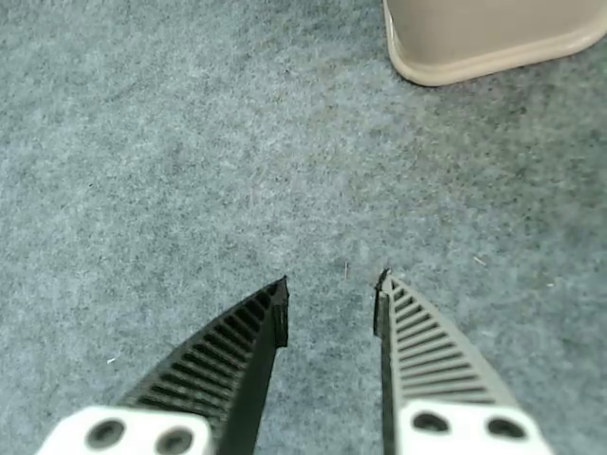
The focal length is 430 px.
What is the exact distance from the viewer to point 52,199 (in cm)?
20.3

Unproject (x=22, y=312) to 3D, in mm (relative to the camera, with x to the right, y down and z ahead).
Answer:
(-128, 39, 197)

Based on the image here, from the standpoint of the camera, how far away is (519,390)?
0.399 ft

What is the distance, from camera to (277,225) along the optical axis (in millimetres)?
159

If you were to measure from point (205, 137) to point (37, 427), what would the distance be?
0.142 meters

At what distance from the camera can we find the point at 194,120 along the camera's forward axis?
0.595ft

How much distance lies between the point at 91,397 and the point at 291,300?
0.312 feet

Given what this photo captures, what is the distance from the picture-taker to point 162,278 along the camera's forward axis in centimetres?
17.2

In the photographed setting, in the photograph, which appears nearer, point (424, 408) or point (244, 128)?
point (424, 408)

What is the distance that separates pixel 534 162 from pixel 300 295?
8.6 centimetres

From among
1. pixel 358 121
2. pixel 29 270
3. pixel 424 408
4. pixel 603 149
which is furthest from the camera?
pixel 29 270

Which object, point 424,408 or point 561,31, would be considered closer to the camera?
point 424,408

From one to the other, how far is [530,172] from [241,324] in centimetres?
9.8

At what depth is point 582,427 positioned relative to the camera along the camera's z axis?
11.4 cm

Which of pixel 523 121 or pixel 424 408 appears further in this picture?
pixel 523 121

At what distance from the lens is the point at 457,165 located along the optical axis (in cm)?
14.0

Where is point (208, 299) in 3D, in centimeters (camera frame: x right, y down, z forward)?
(-3.6, 2.7, 16.3)

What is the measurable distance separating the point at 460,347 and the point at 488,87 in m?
0.093

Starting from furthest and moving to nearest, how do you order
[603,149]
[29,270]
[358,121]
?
[29,270]
[358,121]
[603,149]

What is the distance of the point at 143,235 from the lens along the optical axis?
0.180 m

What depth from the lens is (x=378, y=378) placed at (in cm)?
13.6

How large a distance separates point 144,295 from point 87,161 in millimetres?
73

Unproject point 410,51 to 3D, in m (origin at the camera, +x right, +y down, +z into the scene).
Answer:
(0.035, -0.057, 0.139)
